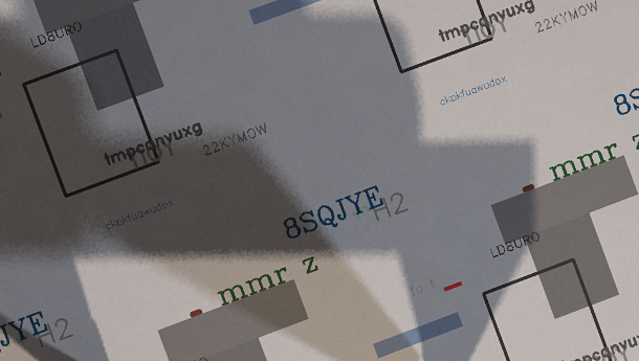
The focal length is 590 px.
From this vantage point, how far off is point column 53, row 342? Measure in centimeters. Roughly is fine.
15 cm
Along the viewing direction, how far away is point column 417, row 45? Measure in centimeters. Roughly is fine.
16 cm
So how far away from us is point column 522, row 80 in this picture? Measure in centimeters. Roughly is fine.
16 cm
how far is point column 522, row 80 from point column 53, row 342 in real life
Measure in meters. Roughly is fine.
0.14 m
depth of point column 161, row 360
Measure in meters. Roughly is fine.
0.15 m
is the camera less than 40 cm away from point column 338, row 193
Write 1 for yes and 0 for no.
1
